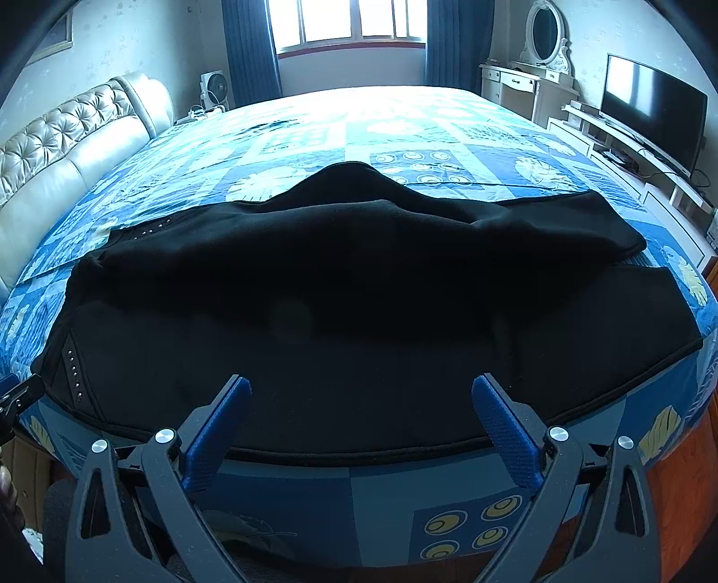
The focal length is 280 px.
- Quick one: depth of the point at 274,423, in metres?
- roughly 0.148 metres
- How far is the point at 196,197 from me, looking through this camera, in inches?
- roughly 14.6 inches
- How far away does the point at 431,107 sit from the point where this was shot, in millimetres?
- roughly 712 millimetres
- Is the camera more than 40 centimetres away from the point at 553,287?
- no
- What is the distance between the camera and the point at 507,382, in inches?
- roughly 6.0 inches
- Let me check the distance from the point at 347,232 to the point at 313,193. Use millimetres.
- roughly 80 millimetres
